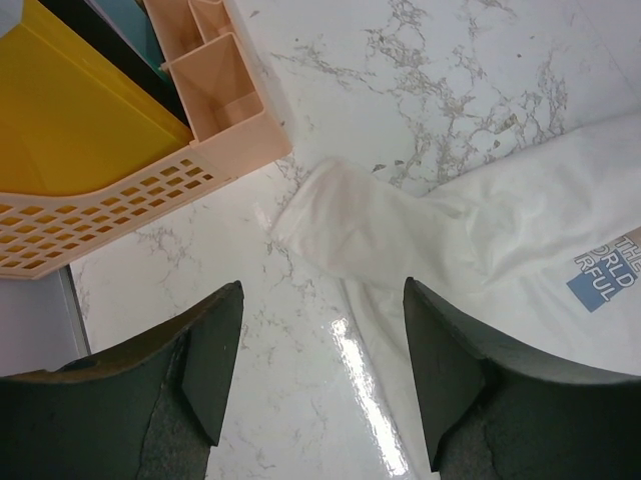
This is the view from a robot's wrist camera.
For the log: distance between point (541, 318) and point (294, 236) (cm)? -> 23.3 cm
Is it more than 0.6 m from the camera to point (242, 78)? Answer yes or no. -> No
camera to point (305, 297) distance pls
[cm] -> 37.5 cm
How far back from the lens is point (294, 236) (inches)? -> 15.1 in
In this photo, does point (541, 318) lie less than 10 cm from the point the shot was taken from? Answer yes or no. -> No
